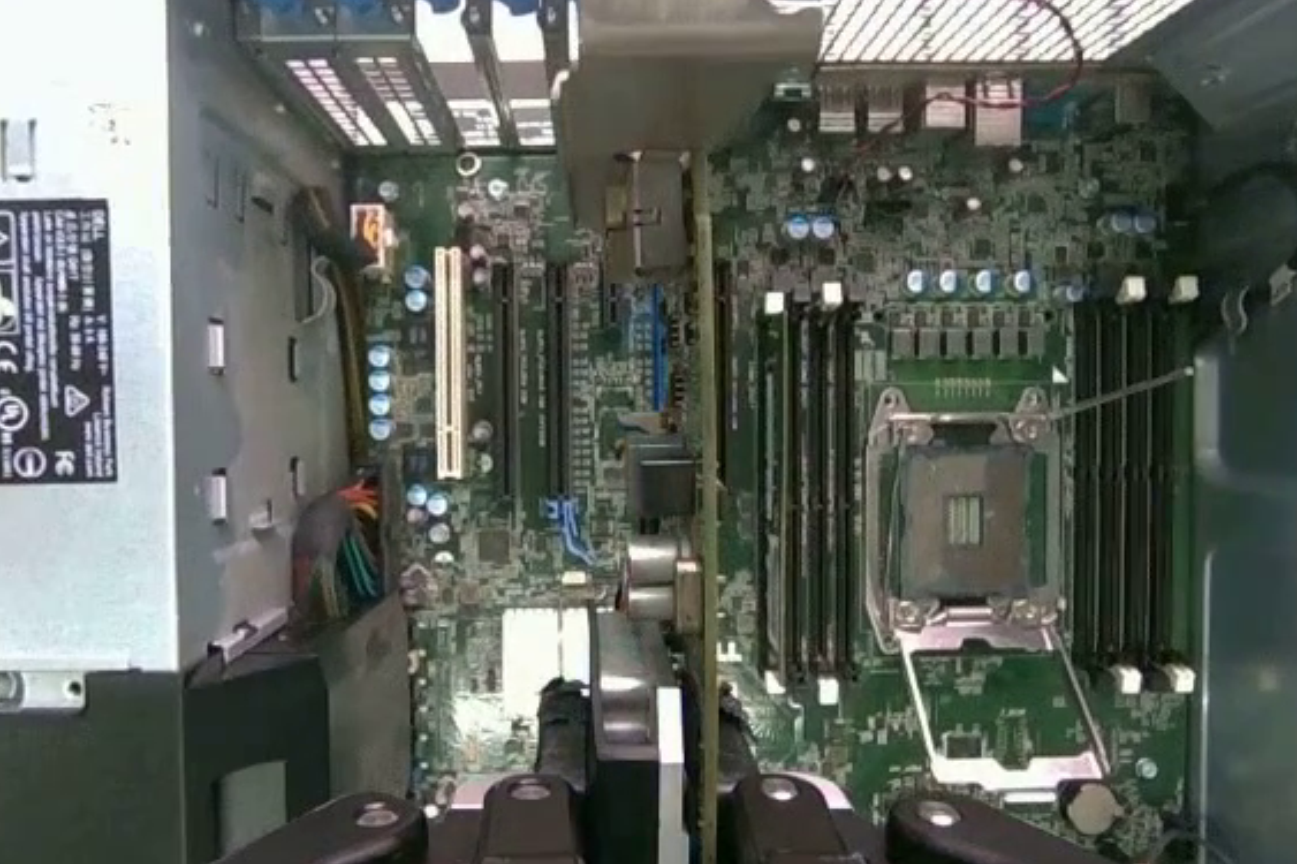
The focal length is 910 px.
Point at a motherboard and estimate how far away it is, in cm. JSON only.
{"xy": [954, 293], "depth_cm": 34.9}
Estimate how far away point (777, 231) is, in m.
0.349
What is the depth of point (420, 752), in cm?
35.3
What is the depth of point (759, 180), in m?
0.348
